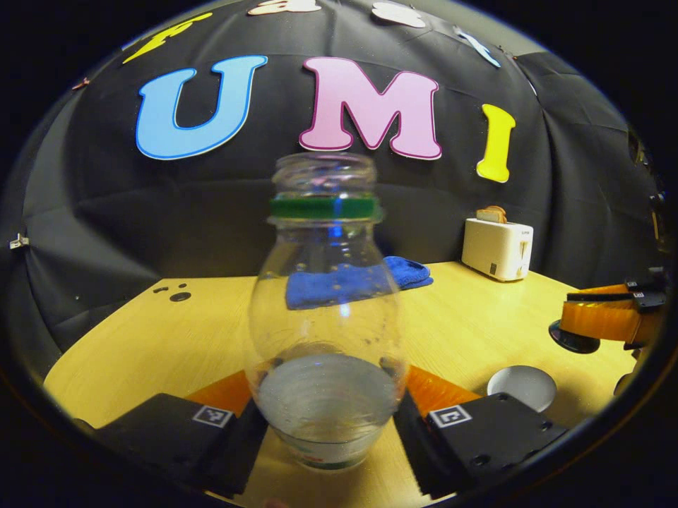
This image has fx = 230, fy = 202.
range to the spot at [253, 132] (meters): 0.381
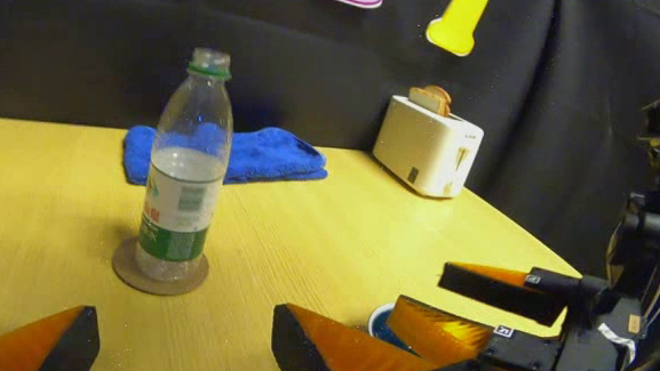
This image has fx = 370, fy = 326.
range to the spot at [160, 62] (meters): 0.485
